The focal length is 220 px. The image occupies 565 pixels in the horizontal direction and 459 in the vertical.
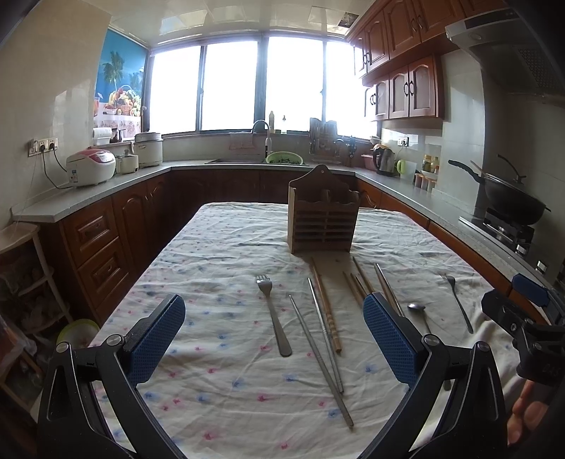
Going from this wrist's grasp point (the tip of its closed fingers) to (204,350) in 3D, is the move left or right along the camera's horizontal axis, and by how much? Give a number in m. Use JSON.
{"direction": "left", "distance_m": 0.081}

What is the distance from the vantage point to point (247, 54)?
1.778 metres

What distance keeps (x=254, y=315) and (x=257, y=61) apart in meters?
2.451

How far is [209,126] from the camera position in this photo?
2.113 meters

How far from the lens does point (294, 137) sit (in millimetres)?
1943

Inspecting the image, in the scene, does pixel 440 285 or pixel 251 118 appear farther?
pixel 251 118

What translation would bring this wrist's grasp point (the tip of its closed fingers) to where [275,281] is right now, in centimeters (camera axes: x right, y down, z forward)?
(0.6, 5.2, 24.2)

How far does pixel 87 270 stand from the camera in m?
0.721

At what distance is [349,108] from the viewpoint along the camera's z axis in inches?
78.10

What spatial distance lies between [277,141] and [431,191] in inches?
55.99

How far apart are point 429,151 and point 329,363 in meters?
1.697

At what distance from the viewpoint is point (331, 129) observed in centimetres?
181.1

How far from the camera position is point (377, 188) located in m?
1.162

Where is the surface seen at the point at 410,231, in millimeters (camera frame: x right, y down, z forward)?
(454, -1, 611)

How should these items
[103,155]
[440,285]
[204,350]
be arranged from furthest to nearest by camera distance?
[103,155]
[440,285]
[204,350]

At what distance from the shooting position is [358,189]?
147.2 cm

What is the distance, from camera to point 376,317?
9.1 cm

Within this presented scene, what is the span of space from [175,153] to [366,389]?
93.92 inches

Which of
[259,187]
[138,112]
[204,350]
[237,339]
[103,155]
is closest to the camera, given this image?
[204,350]

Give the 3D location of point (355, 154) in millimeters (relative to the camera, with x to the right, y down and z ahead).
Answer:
(788, -729, 1864)

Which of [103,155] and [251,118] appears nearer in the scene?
[103,155]

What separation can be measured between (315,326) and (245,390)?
0.132 metres

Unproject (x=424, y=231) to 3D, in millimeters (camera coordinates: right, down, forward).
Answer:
(526, -2, 617)

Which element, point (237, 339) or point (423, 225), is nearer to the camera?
point (237, 339)

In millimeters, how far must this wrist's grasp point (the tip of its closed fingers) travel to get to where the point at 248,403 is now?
147

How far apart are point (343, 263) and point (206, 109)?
2.299 m

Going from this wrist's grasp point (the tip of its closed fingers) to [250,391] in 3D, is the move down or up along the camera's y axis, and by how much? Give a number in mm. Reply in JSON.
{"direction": "down", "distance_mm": 133}
